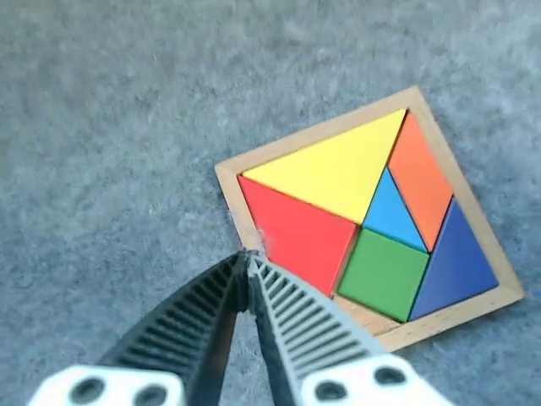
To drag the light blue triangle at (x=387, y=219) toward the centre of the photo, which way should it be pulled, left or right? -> left
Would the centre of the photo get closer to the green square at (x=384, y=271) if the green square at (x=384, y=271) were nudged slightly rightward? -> no
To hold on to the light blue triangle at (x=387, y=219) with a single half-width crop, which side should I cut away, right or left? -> left
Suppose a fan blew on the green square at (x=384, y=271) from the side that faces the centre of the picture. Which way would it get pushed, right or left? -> right
